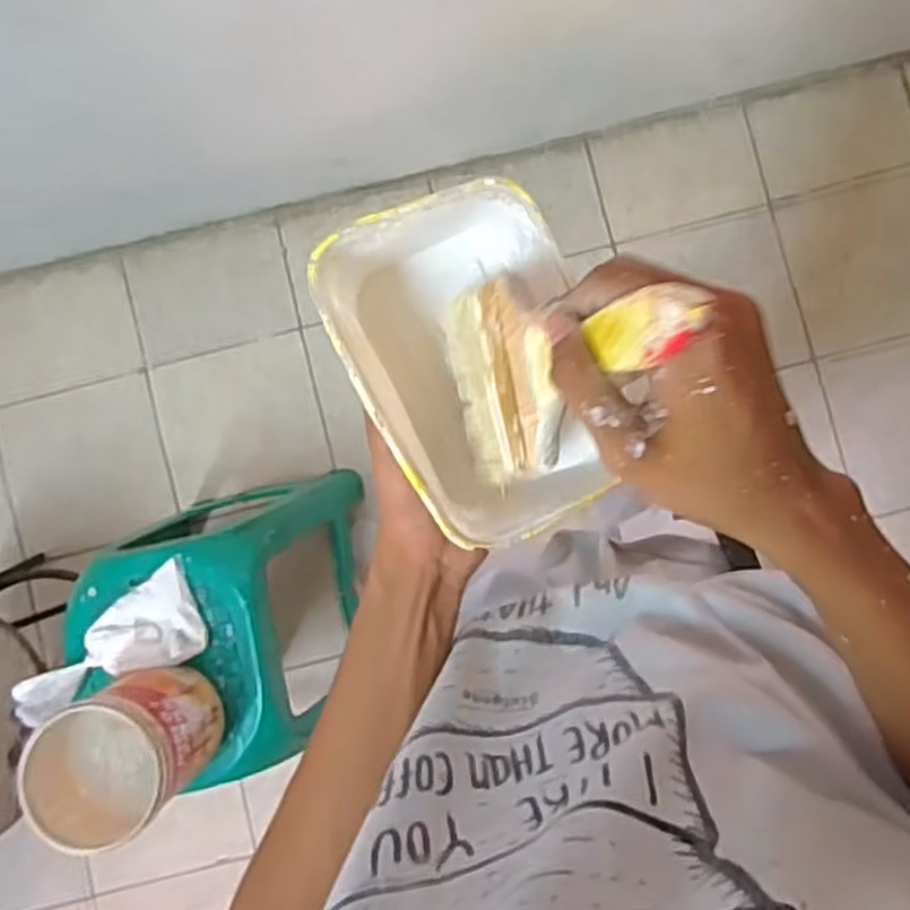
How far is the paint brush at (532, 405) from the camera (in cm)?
36.3
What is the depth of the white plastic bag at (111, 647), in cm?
102.4
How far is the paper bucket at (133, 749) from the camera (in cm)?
95.0
